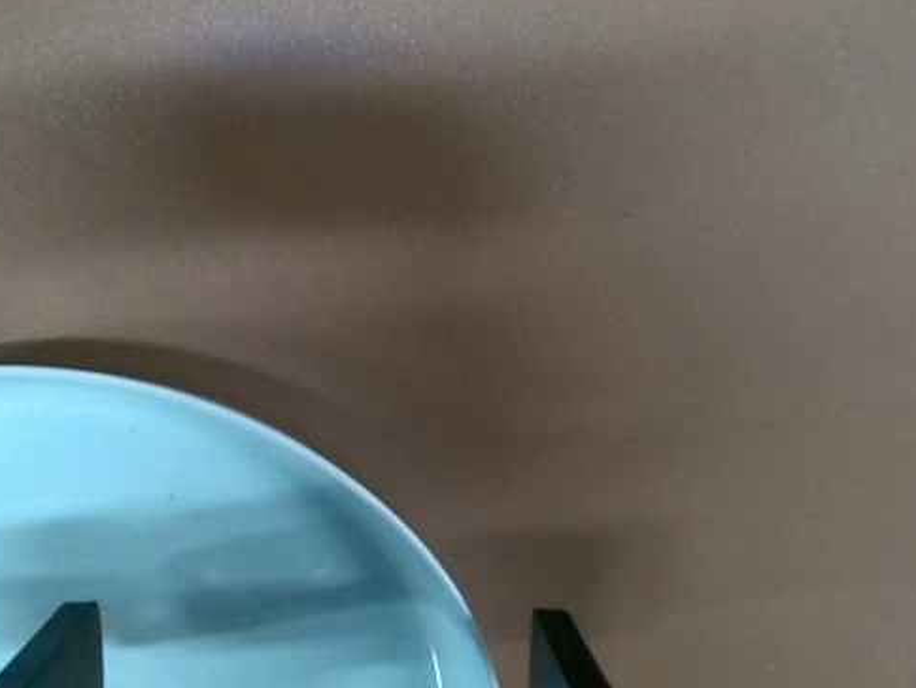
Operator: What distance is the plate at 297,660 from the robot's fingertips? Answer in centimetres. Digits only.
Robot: 1.1
